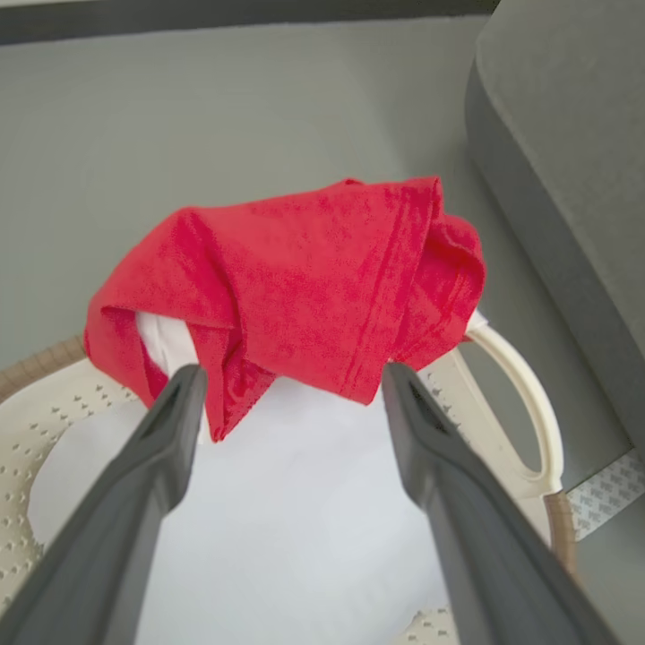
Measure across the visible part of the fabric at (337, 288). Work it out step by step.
Actual span: about 20.4 cm
Endpoints: (87, 354), (479, 252)
Span in pixels = sqrt((479 - 87)^2 + (354 - 252)^2) = 405 px
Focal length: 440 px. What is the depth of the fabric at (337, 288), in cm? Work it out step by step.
Depth = focal length * actual span / span in pixels = 440 * 20.4 / 405 = 22.2 cm
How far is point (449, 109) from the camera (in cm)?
54.7
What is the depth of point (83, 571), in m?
0.060
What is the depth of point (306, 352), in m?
0.217
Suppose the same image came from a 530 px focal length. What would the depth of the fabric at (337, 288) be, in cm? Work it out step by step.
Depth = focal length * actual span / span in pixels = 530 * 20.4 / 405 = 26.7 cm
